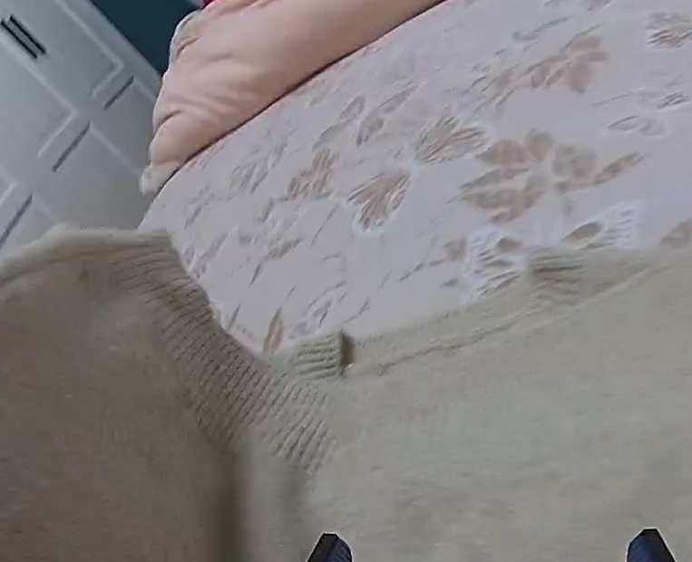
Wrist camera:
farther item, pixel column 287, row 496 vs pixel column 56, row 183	pixel column 56, row 183
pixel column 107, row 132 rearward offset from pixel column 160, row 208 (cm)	87.9
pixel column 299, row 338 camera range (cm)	41.7
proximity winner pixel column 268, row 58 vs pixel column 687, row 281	pixel column 687, row 281
